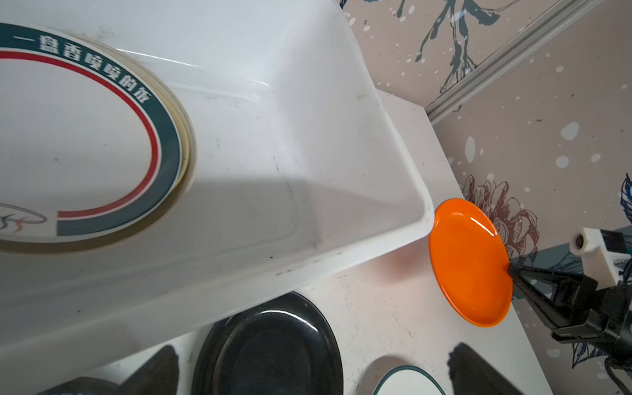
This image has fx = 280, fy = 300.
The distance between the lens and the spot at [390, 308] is 40 centimetres.
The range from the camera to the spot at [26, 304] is 19 centimetres.
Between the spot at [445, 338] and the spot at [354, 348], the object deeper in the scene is the spot at [445, 338].
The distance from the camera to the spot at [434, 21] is 58 centimetres.
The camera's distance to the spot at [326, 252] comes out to 18 centimetres.
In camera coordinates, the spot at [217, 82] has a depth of 37 centimetres.
